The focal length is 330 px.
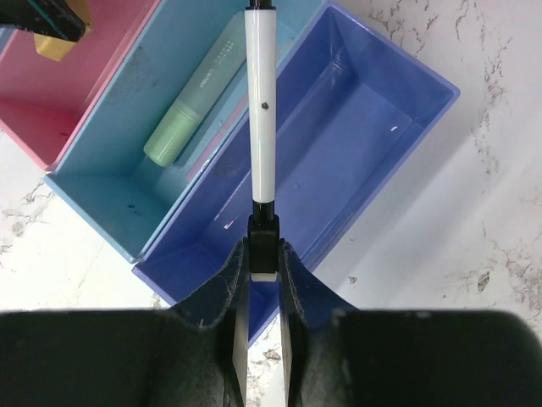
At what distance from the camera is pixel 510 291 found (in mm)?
205

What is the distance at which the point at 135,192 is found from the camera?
0.24 m

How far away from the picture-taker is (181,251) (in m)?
0.21

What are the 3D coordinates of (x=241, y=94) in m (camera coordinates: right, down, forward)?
(-0.019, -0.077, 0.232)

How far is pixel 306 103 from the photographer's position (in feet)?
0.73

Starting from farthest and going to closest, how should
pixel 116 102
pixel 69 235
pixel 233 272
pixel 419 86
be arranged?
pixel 69 235
pixel 116 102
pixel 419 86
pixel 233 272

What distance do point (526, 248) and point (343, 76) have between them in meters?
0.16

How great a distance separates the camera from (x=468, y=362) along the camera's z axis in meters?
0.03

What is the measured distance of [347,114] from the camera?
21.8 centimetres

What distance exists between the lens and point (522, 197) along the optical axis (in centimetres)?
20.1

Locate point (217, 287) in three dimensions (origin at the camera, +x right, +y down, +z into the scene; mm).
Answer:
(-15, 23, 93)

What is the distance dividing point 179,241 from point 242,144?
0.07 meters

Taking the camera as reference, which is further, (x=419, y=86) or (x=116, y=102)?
(x=116, y=102)

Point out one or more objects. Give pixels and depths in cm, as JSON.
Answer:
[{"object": "thin white-barrelled pen", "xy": [259, 102], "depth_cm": 11.7}, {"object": "violet-blue tray", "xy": [356, 136], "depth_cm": 21.8}]

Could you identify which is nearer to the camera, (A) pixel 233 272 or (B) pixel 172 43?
(A) pixel 233 272

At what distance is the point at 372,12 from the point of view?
8.56 inches

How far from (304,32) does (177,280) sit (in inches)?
5.64

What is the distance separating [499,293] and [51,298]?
34.5 centimetres
